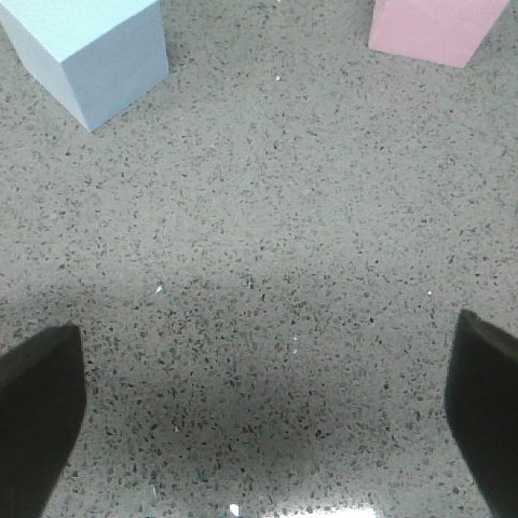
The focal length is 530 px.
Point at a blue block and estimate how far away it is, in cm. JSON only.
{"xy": [96, 53], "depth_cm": 25.8}
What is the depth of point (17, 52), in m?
0.298
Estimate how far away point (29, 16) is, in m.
0.251
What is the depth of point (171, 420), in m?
0.250
